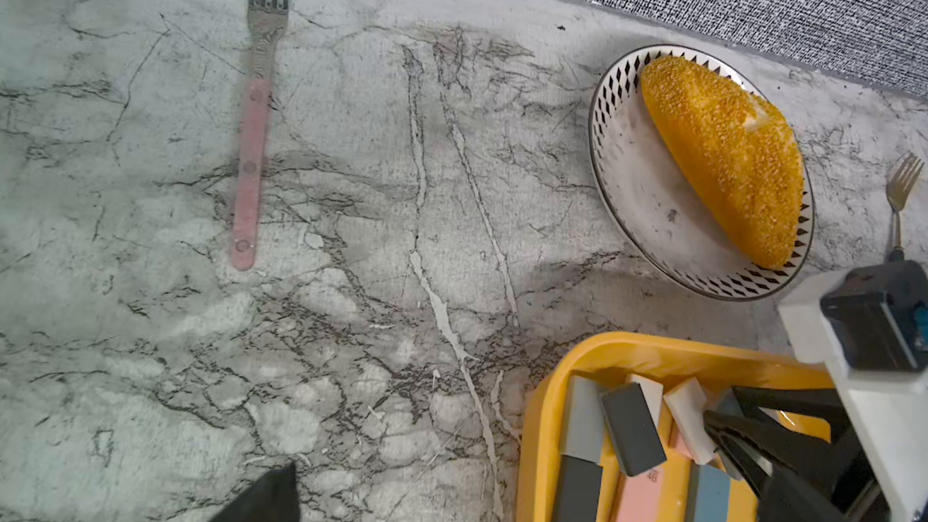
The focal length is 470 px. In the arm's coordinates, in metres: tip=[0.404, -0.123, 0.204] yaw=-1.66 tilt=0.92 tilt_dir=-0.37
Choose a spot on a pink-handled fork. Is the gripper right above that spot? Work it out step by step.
Pink-handled fork: pixel (253, 136)
Where the gripper would land: (400, 458)
Error right in the image ≈ -0.103 m
Error up in the image ≈ 0.165 m
Image right, in the arm's axes = (cos(yaw), sin(yaw)) = (cos(-1.66), sin(-1.66)) = (-0.089, -0.996)
Image up, in the arm's axes = (-sin(yaw), cos(yaw)) = (0.996, -0.089)
Move = error right × image right + error up × image up = -0.103 × (-0.089, -0.996) + 0.165 × (0.996, -0.089) = (0.174, 0.088) m
Goal = tip + move = (0.404, -0.123) + (0.174, 0.088) = (0.578, -0.035) m
Length of the move = √(0.174² + 0.088²) = 0.195 m
Lined up (within 0.02 m)? 0.195 ≥ 0.02, so no
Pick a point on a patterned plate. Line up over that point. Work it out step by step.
Patterned plate: pixel (632, 203)
Where the gripper would land: (400, 458)
Error right in the image ≈ 0.154 m
Error up in the image ≈ 0.160 m
Image right, in the arm's axes = (cos(yaw), sin(yaw)) = (cos(-1.66), sin(-1.66)) = (-0.089, -0.996)
Image up, in the arm's axes = (-sin(yaw), cos(yaw)) = (0.996, -0.089)
Move = error right × image right + error up × image up = 0.154 × (-0.089, -0.996) + 0.160 × (0.996, -0.089) = (0.146, -0.168) m
Goal = tip + move = (0.404, -0.123) + (0.146, -0.168) = (0.550, -0.291) m
Length of the move = √(0.146² + (-0.168)²) = 0.223 m
Already lined up (within 0.02 m)? 0.223 ≥ 0.02, so no
